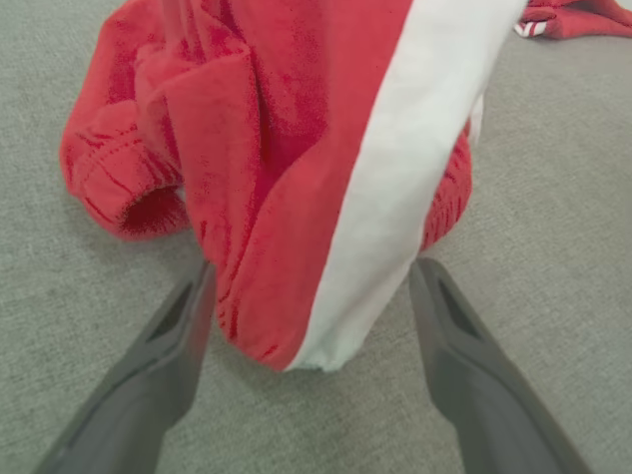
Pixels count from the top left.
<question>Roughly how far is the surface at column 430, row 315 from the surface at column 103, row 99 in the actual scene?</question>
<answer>about 12.4 cm</answer>
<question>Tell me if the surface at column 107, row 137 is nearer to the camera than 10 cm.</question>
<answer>no</answer>
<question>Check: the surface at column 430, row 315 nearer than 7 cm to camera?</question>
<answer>no</answer>
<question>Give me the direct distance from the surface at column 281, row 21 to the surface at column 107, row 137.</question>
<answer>about 5.8 cm</answer>
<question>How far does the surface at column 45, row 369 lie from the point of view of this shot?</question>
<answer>about 12.1 cm</answer>
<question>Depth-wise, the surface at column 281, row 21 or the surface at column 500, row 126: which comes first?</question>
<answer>the surface at column 281, row 21</answer>
